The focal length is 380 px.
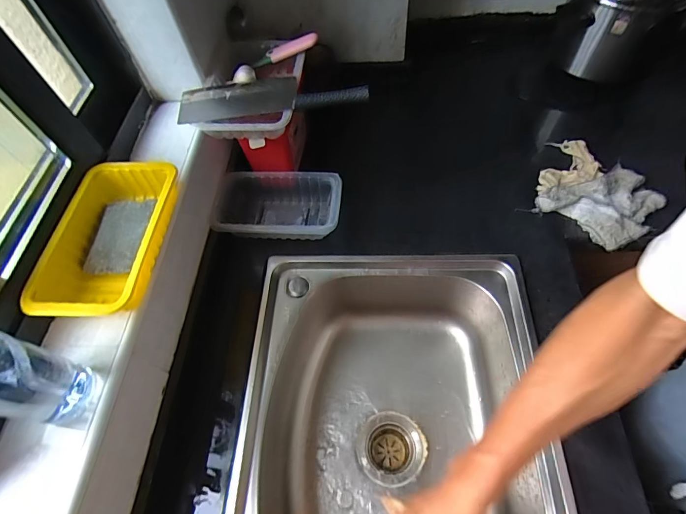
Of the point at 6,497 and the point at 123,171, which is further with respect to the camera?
the point at 123,171

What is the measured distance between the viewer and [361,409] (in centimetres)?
68.2

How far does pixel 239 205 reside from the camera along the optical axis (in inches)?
27.06

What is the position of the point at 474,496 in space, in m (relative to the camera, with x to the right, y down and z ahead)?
(0.114, 0.208, 0.328)

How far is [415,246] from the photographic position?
2.084 ft

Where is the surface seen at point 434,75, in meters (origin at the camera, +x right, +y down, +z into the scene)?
(0.205, -0.407, 0.841)

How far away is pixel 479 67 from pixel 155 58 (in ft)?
2.16

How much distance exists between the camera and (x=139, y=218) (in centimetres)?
49.0

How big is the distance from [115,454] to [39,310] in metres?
0.18

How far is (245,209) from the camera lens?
27.29 inches

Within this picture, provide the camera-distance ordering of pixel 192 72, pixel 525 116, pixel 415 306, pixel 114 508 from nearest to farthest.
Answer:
1. pixel 114 508
2. pixel 192 72
3. pixel 415 306
4. pixel 525 116

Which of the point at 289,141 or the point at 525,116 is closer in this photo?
the point at 289,141

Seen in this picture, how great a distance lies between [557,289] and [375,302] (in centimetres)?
31.0

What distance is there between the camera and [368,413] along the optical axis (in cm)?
67.8

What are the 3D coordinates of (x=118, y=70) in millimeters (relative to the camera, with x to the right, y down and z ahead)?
(-351, -292, 586)

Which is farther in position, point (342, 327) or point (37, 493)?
point (342, 327)

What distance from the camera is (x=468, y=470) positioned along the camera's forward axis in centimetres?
33.8

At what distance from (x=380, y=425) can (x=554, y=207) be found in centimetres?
48.1

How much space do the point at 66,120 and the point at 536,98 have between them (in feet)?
2.77

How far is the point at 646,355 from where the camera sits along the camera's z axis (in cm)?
30.5

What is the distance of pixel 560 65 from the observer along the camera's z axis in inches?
30.70

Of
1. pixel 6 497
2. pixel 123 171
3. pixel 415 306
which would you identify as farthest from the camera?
pixel 415 306

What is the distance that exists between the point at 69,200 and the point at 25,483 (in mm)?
324
